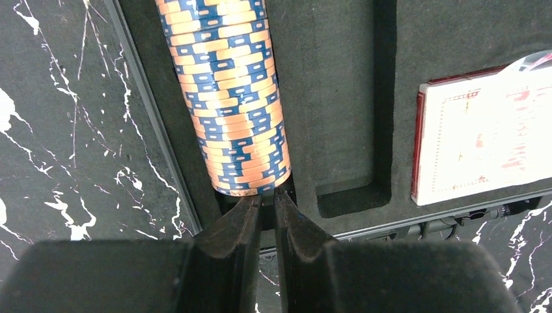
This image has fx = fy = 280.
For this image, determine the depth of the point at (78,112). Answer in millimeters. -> About 166 millimeters
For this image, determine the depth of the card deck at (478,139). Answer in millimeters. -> About 134 millimeters
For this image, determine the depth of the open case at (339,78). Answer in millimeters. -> About 143 millimeters
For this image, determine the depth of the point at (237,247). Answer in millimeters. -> About 73 millimeters
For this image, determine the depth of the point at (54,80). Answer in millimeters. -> About 156 millimeters
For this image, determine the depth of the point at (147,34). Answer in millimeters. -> About 106 millimeters
